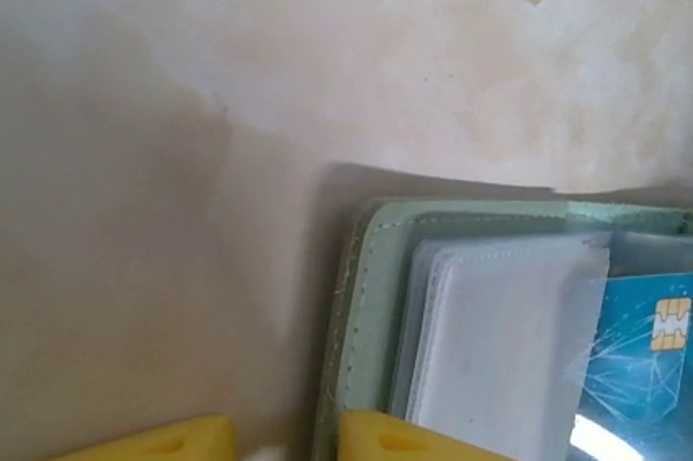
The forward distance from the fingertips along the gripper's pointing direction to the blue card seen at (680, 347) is 1.4 inches.
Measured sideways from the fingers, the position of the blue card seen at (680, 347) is 3.2 inches right.
